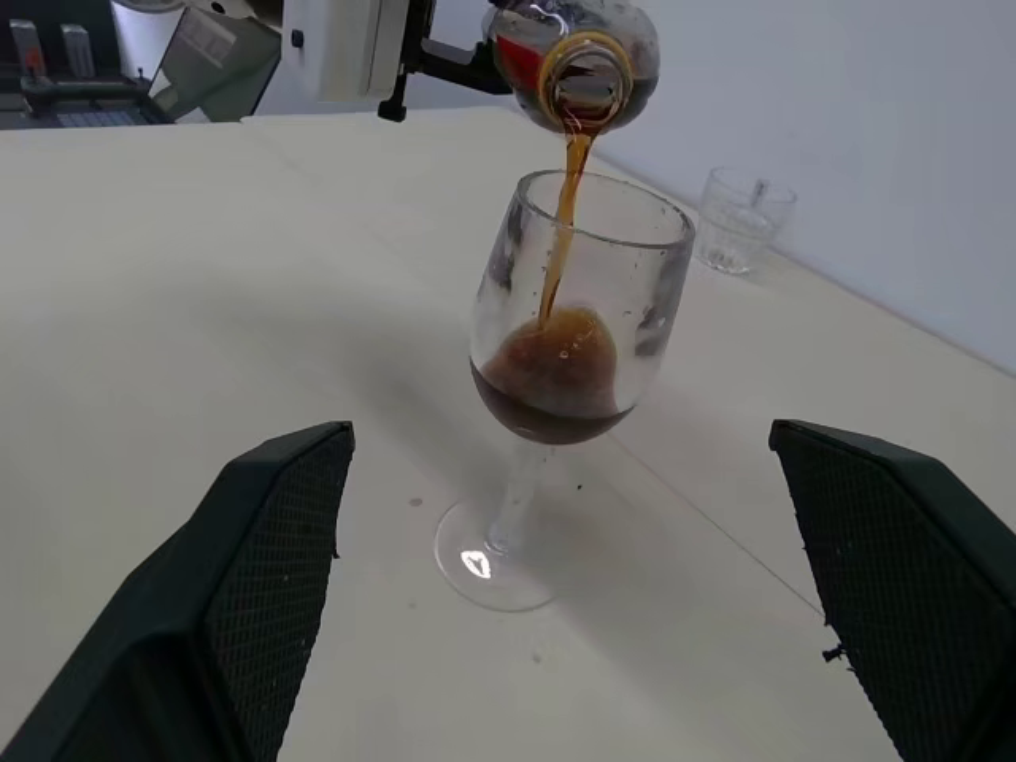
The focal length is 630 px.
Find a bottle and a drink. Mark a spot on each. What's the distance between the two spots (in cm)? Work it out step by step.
Bottle: pixel (577, 59), depth ≈ 18.1 cm
Drink: pixel (548, 381), depth ≈ 19.9 cm
Offset across the image ≈ 9.5 cm
Depth offset = 19.9 − 18.1 = 1.8 cm
Distance = √(offset across the image² + depth offset²) = √(9.5² + 1.8²) = 9.7 cm
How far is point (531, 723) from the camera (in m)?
0.231
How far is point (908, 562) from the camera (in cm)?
7.0
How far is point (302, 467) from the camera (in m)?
0.081
